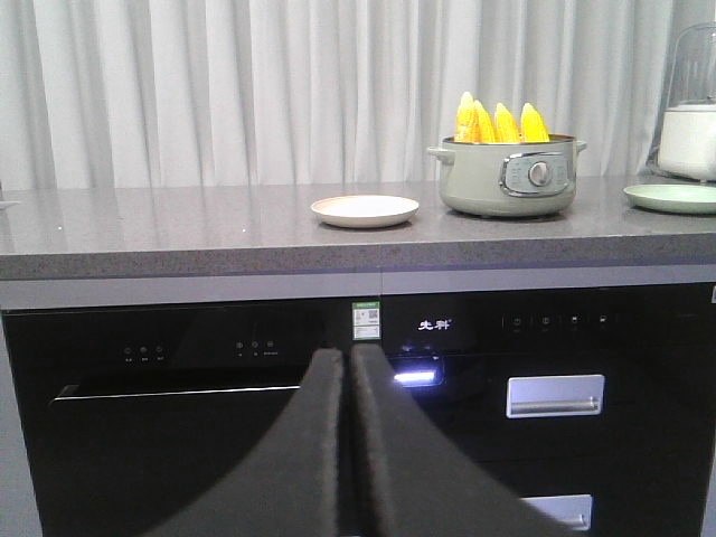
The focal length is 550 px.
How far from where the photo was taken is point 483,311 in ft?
2.954

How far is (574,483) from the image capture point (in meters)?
0.993

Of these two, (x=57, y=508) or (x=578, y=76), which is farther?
(x=578, y=76)

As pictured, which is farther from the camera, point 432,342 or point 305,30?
point 305,30

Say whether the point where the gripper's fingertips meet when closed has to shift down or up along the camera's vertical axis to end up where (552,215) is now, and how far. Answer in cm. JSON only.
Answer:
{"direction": "up", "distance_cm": 8.2}

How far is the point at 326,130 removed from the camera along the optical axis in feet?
4.675

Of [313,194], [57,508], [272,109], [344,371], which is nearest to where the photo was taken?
[344,371]

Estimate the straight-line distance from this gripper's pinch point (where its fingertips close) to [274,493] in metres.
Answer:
0.055

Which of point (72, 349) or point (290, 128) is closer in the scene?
point (72, 349)

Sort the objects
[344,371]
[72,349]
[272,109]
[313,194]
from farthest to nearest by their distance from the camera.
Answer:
[272,109] > [313,194] > [72,349] > [344,371]

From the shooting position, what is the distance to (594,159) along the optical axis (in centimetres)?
148.3

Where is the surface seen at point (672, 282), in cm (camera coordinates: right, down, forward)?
(52.5, 6.2, 90.2)

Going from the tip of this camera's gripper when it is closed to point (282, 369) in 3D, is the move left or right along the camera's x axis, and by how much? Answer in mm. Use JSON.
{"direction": "left", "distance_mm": 104}

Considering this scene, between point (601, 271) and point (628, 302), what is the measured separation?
0.249 feet

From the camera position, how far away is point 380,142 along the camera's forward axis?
145.3 centimetres

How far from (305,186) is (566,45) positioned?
0.733 m

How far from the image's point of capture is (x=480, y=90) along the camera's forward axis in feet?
4.672

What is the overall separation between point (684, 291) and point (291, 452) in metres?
0.999

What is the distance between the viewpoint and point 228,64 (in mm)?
1374

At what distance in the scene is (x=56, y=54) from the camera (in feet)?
4.499

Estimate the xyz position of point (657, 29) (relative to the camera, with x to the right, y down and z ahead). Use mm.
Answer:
(774, -535, 1394)

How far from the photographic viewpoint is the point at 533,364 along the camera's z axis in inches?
36.58

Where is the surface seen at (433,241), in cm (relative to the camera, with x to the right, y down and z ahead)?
(13.6, -0.5, 86.3)

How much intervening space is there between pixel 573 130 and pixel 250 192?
0.852 metres

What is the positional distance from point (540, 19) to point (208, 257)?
105.2 cm

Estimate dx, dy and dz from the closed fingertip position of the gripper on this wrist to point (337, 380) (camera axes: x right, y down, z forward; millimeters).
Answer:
(-2, -6, -21)

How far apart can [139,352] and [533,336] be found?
63.6cm
